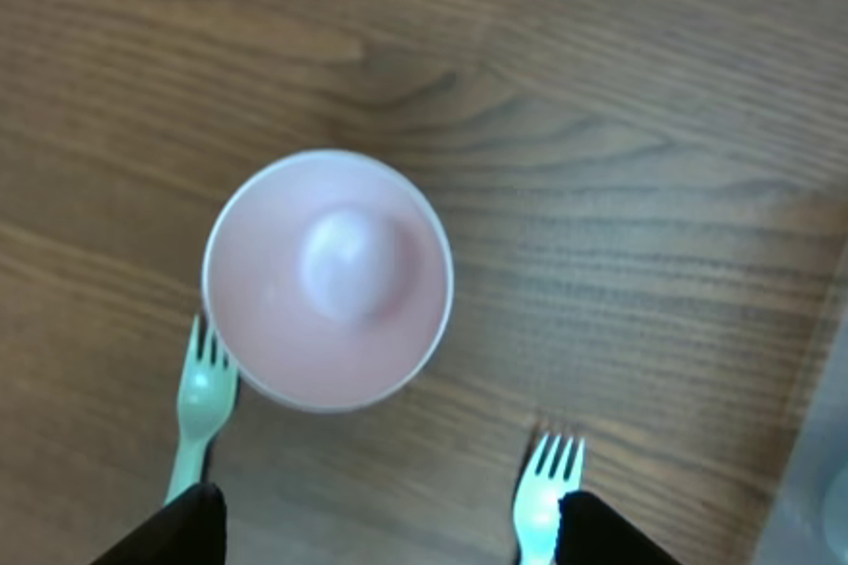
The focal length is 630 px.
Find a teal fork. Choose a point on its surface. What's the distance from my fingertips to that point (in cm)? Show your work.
Where the fingertips would meet: pixel (390, 513), depth ~ 9.5 cm
Teal fork: pixel (208, 377), depth ~ 27.4 cm
Ahead = object depth - fingertip depth = 27.4 - 9.5 = 17.9 cm
Right of the fingertips ~ -8.1 cm
Down from the fingertips ~ 0.4 cm
Total distance = sqrt(ahead**2 + right**2 + down**2) = sqrt(17.9**2 + (-8.1)**2 + 0.4**2) = 19.7 cm
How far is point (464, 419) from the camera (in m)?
0.272
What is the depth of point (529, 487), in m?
0.268
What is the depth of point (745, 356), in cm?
26.1
